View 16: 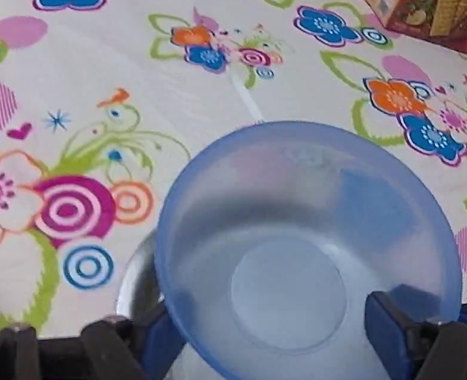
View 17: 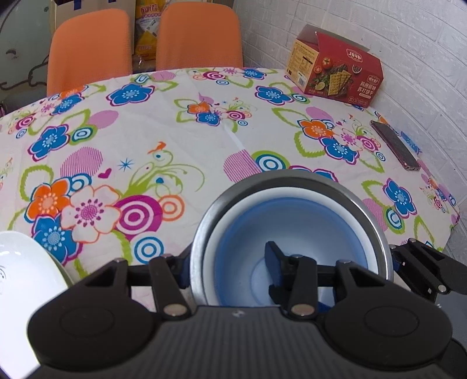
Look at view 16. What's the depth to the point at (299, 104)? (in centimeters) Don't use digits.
Thirty-six centimetres
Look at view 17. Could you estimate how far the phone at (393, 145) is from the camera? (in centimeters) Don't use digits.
Thirty-nine centimetres
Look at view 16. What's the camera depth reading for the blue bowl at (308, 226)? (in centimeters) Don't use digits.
Sixteen centimetres
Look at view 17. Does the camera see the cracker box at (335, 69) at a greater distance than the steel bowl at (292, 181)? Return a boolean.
True
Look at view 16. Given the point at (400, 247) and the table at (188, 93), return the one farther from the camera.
The table at (188, 93)
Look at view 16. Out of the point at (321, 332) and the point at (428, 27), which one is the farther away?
The point at (428, 27)
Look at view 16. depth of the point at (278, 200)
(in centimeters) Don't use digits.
Fifteen centimetres
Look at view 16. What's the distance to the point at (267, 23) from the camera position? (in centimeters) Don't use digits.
Forty-four centimetres
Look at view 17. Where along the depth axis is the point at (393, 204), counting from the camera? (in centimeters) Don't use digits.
Twenty-eight centimetres
